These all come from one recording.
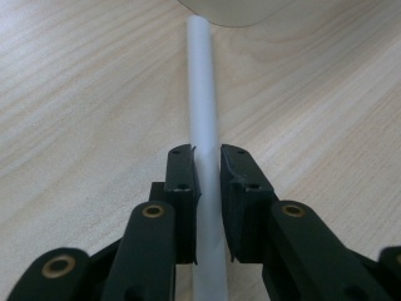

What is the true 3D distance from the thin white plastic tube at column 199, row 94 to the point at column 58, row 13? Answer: 0.10 m.
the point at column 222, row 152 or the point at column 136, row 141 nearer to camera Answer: The point at column 222, row 152.
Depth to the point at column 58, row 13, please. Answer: 0.15 m.
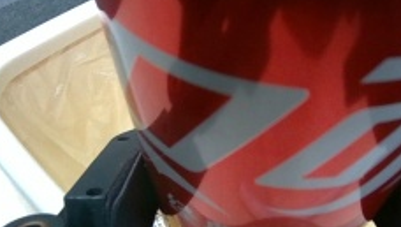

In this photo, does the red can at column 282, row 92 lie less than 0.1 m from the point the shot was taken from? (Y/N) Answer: Y.
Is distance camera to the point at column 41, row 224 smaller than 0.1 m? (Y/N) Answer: Y.
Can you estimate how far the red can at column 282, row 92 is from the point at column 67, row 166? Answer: 0.17 m.
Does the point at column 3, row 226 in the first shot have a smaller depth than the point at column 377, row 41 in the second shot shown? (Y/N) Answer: N.
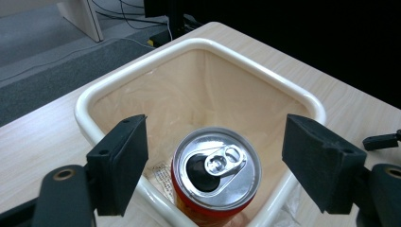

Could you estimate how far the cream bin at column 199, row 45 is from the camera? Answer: 0.22 m.
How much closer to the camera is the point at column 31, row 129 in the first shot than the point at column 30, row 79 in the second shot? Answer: 0.04 m.
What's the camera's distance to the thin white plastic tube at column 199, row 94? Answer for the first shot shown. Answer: 0.12 m.
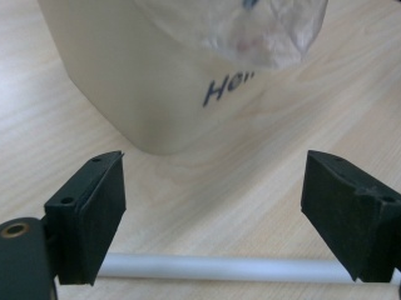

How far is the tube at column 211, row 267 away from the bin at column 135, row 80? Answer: 0.11 m.
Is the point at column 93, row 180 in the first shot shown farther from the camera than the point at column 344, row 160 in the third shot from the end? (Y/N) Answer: Y.
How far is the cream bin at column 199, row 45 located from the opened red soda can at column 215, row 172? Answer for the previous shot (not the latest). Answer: 0.15 m.
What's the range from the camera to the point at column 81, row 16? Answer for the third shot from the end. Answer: 0.16 m.
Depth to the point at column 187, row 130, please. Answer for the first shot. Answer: 0.12 m.
